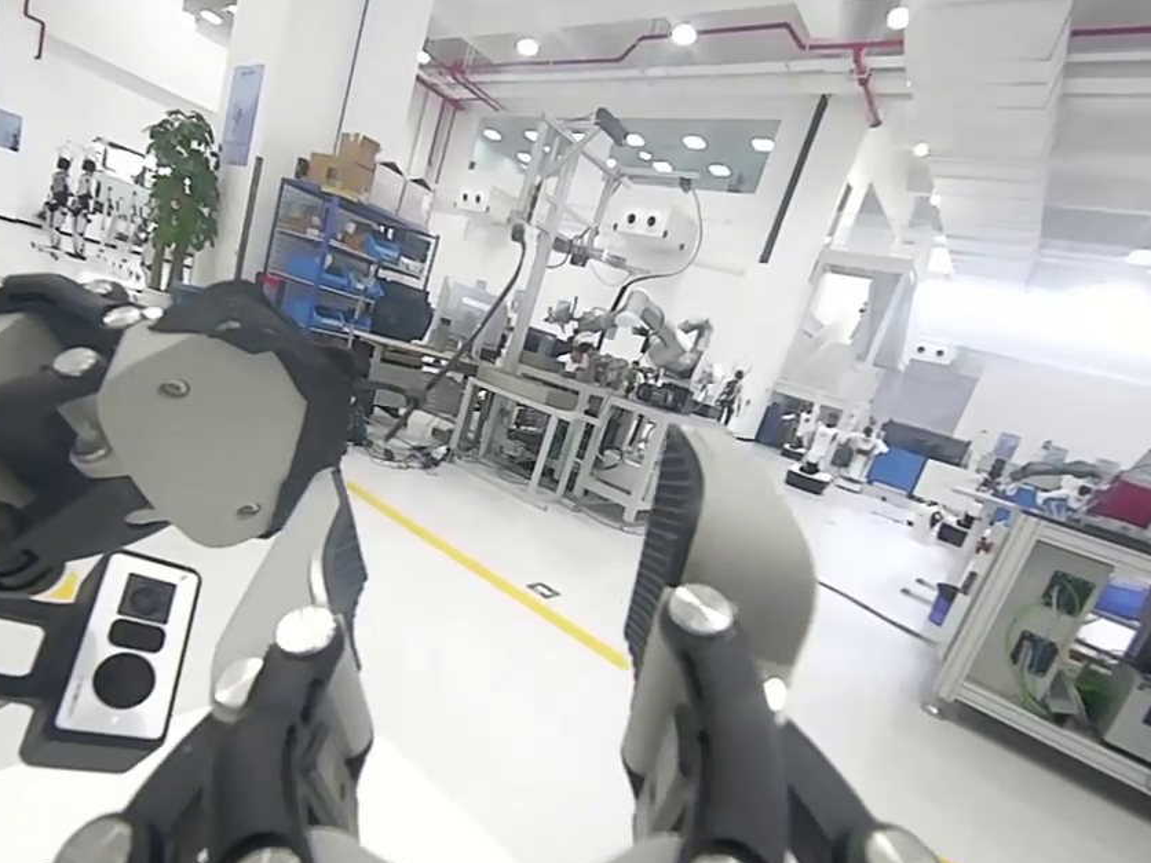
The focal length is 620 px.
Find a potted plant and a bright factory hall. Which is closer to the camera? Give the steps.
Potted plant: pixel (179, 145), depth ≈ 496.8 cm
Bright factory hall: pixel (779, 236), depth ≈ 639.0 cm
Comparison: 496.8 < 639.0
Closer: potted plant
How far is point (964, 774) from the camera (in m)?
2.216
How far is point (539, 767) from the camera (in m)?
1.642
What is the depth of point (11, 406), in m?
0.117
